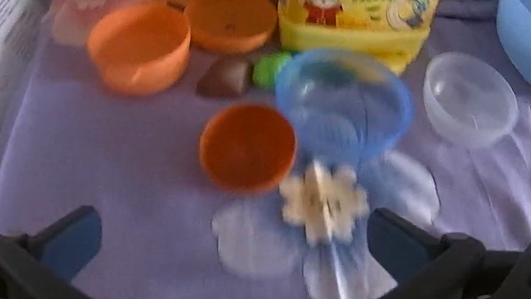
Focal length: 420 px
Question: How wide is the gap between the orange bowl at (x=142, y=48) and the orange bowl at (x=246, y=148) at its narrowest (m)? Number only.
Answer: 0.071

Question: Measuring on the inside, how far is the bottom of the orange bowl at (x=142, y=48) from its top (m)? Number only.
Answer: 0.025

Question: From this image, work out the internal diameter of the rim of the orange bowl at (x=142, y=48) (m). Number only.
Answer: 0.086

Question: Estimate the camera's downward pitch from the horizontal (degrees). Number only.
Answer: 54

